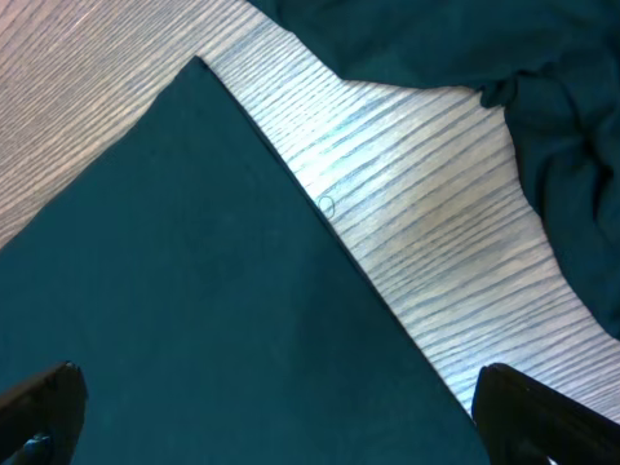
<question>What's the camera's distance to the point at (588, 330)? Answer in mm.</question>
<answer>269</answer>
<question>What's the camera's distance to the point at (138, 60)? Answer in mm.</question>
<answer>286</answer>
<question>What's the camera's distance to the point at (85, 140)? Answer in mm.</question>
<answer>301</answer>
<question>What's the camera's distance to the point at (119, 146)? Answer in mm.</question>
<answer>295</answer>
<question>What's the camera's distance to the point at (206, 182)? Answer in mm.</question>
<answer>289</answer>
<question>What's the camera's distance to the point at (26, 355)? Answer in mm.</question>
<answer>333</answer>
